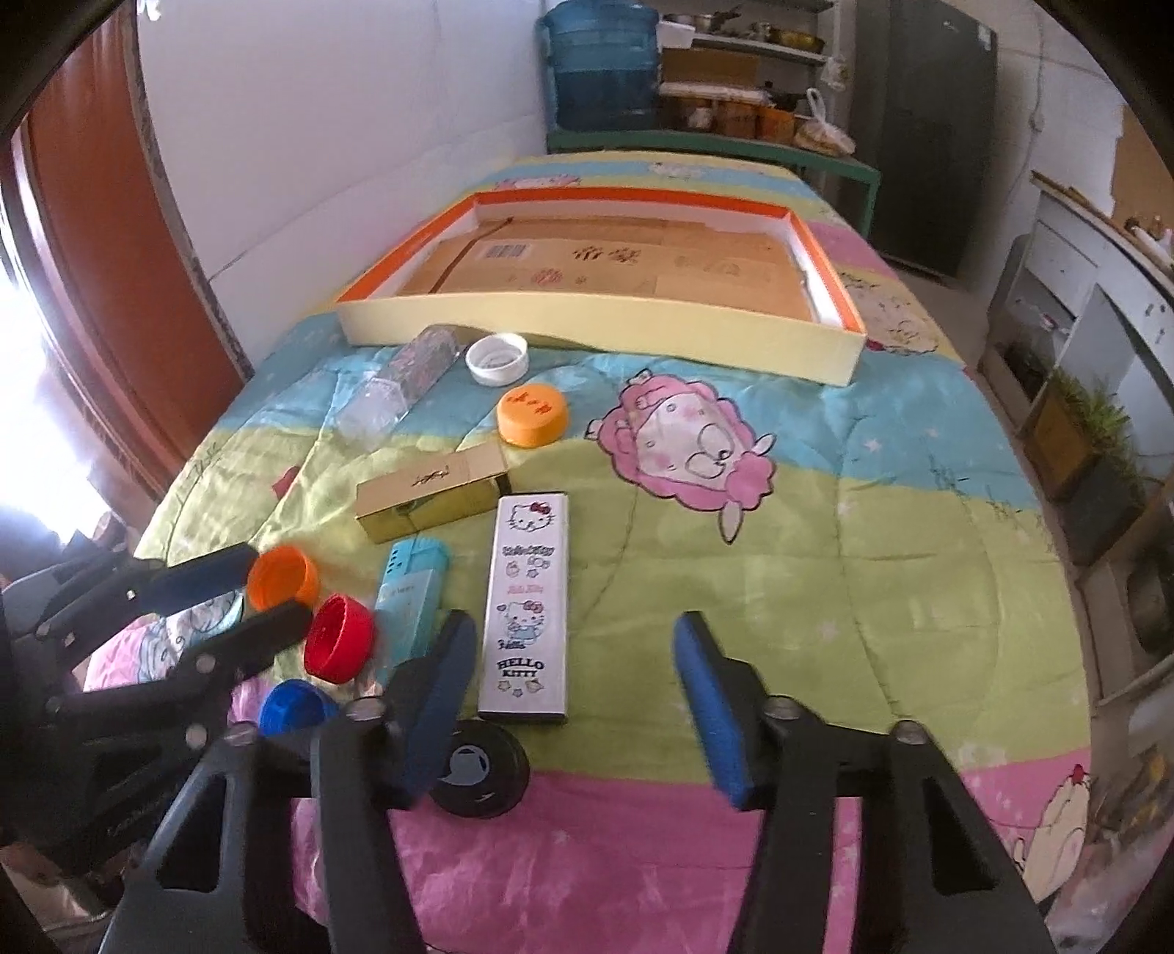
(1) How much is the distance from the tray at 588,331 to the Hello Kitty box at 530,606? Measure in m. No need to be exact.
Solution: 0.14m
(2) 0.05m of clearance, enough for the Hello Kitty box? Reply YES or NO.
Solution: YES
(3) How far back from the lens is the Hello Kitty box? Measure in m. No need to be exact.
Solution: 0.13m
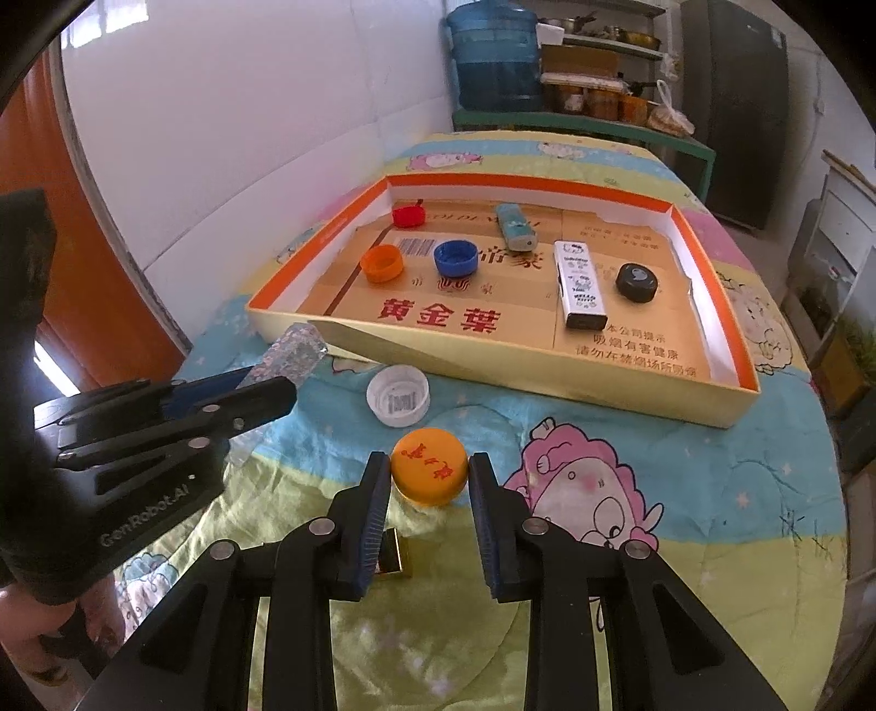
(4) How much is the distance from the orange cap at 430,473 to the blue cap at 456,257? Measure in m. No need to be exact.
Solution: 0.16m
(5) 0.02m of clearance, enough for the white cap at 398,394? Reply YES or NO.
Solution: NO
(6) How far back from the lens is the blue cap at 456,257? Measure in m. No need to be exact.
Solution: 0.23m
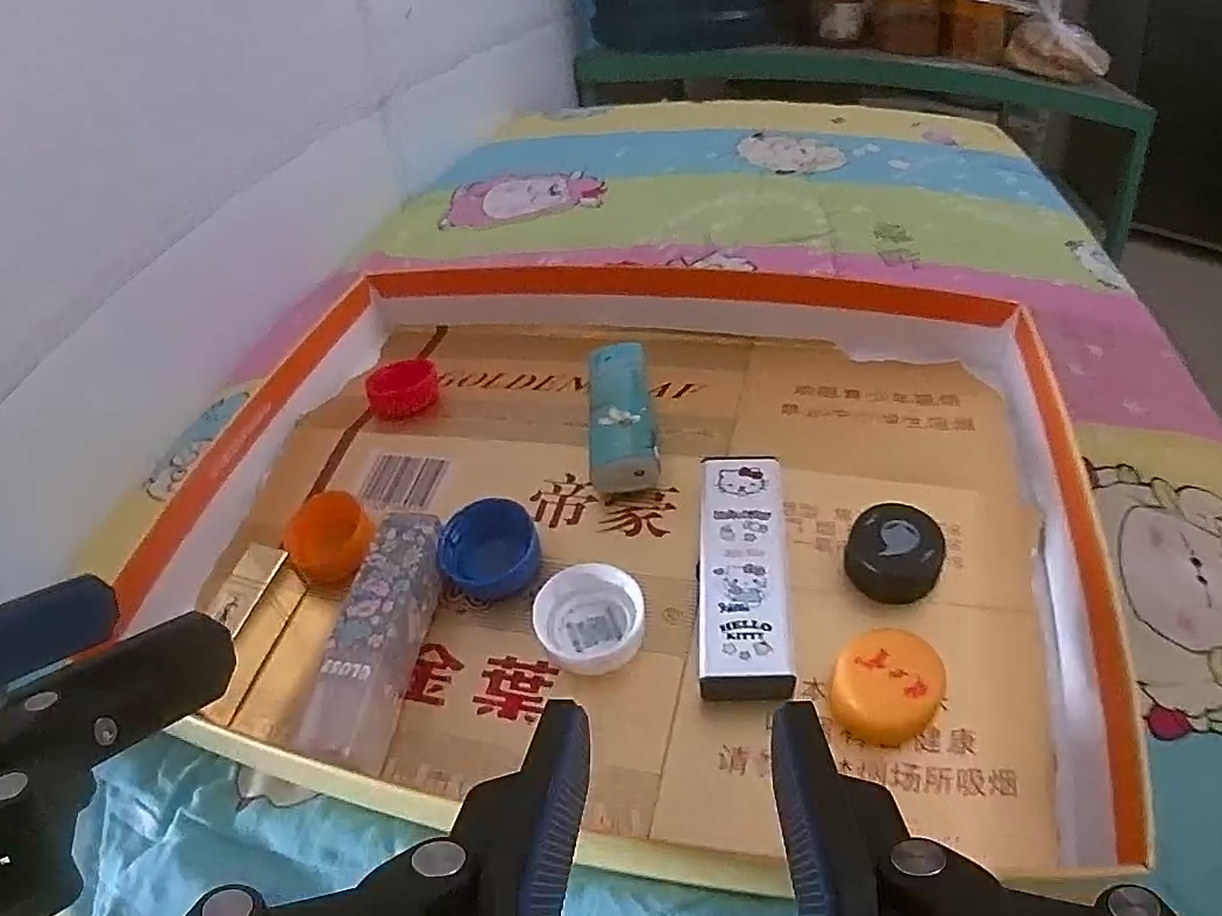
(7) 0.05m of clearance, enough for the white cartoon-printed box? Reply YES or NO.
Solution: YES
(8) How far back from the lens is the white cartoon-printed box? Measure in m. No need to be exact.
Solution: 0.20m
